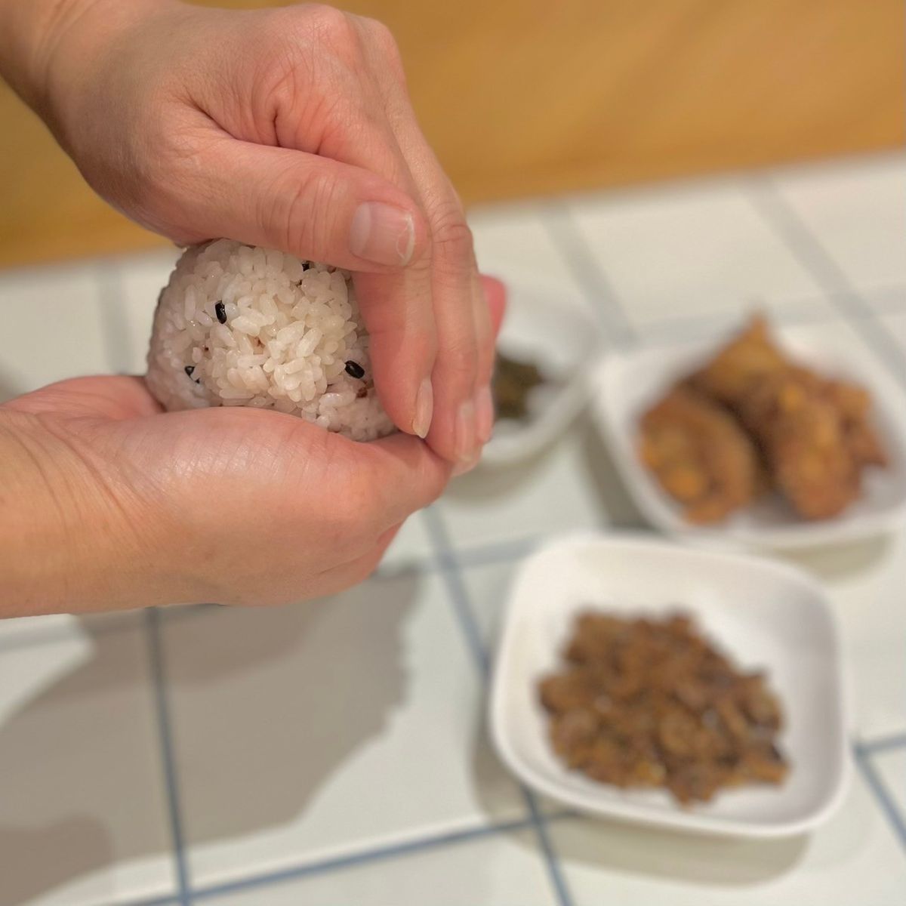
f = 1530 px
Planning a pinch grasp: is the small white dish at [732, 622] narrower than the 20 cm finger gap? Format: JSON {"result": true}
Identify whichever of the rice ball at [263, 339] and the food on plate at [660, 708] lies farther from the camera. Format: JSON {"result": "food on plate"}
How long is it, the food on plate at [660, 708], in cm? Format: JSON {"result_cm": 8}
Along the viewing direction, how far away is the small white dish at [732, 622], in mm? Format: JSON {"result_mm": 520}
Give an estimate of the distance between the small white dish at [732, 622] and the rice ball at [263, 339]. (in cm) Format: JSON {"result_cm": 21}
